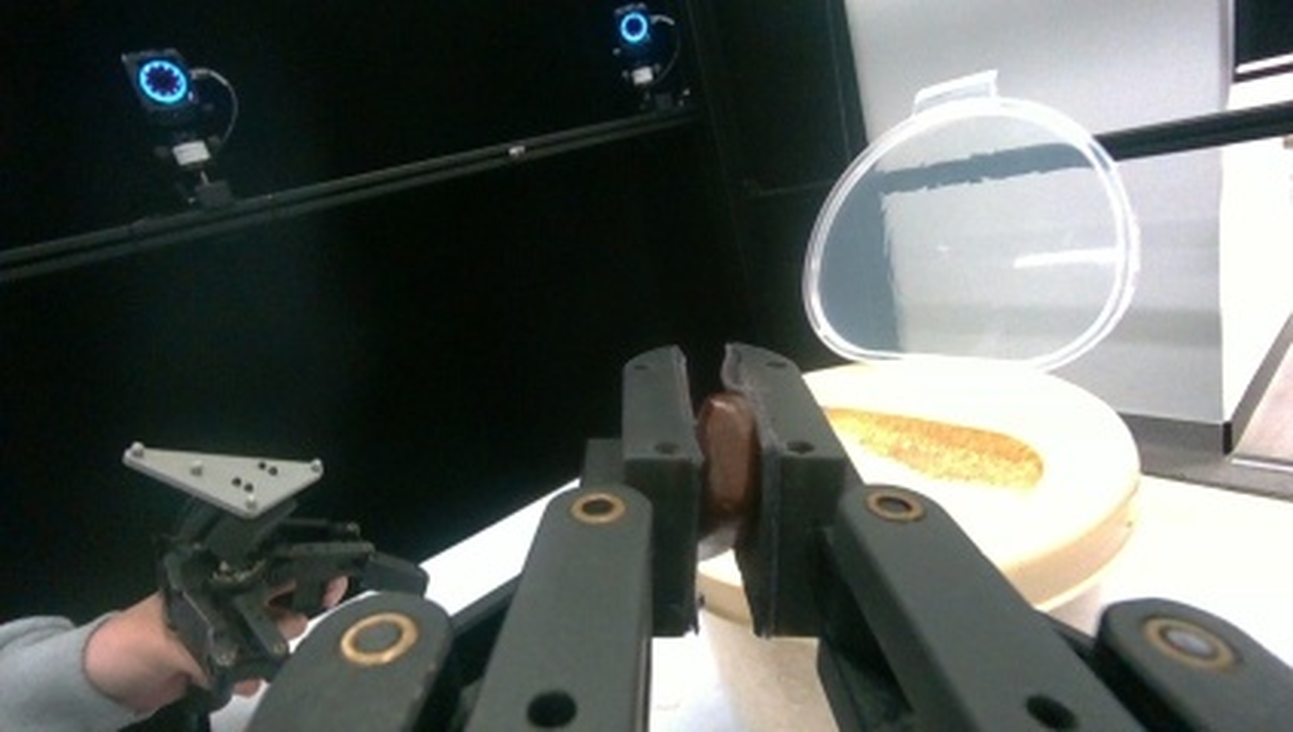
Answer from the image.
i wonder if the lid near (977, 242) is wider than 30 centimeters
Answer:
no
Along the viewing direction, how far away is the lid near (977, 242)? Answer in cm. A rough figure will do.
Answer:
Roughly 31 centimeters.
